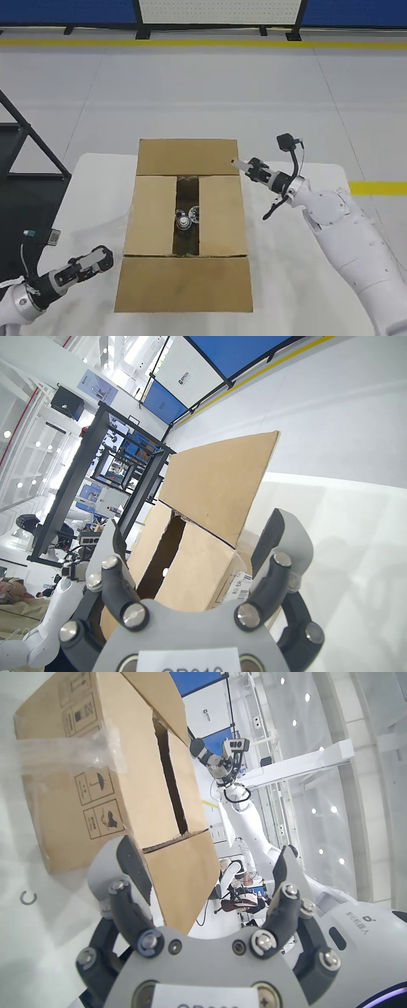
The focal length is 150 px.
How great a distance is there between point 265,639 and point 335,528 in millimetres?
250

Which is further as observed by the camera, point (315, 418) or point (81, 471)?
point (315, 418)

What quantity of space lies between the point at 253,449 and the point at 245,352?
2612mm

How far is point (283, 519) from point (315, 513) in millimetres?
223

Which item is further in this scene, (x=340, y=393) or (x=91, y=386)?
(x=91, y=386)

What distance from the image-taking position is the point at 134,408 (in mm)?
3660

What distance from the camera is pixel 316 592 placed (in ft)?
0.680

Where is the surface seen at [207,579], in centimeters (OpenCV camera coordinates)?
(1.1, 7.9, 16.5)

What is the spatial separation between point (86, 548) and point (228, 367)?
2863mm

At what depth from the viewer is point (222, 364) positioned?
6.947ft

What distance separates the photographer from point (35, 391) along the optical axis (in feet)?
11.077

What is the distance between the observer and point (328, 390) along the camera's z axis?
103.9 centimetres

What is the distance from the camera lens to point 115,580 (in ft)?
0.234

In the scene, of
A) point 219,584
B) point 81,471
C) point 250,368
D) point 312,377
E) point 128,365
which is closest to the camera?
point 219,584

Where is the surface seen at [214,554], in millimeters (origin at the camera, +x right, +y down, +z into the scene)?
(19, 55, 170)

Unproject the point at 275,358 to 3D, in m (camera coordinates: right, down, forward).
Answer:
(1.019, -1.879, 1.775)

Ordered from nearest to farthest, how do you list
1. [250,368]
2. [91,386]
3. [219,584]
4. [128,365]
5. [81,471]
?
[219,584] < [81,471] < [250,368] < [91,386] < [128,365]

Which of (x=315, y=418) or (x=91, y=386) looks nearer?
(x=315, y=418)

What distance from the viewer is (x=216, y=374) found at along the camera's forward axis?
2.333 metres

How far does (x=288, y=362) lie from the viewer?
155.1cm

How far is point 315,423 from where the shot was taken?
103.8 centimetres

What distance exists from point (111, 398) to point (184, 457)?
4279 millimetres

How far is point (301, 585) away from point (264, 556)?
21.2cm
